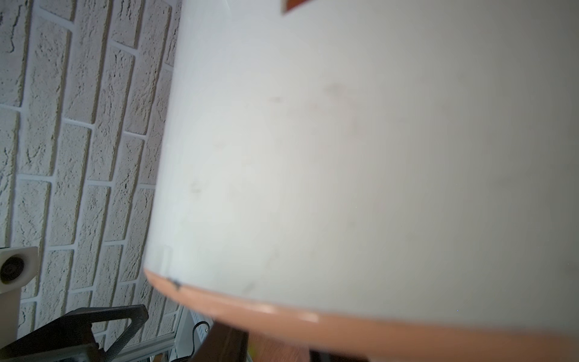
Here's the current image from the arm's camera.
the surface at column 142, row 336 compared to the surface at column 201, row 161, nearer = the surface at column 201, row 161
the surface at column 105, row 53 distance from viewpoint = 38.6 cm
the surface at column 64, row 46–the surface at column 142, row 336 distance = 71.8 cm
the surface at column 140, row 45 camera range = 41.4 cm
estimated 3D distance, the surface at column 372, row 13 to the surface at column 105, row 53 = 52.2 cm
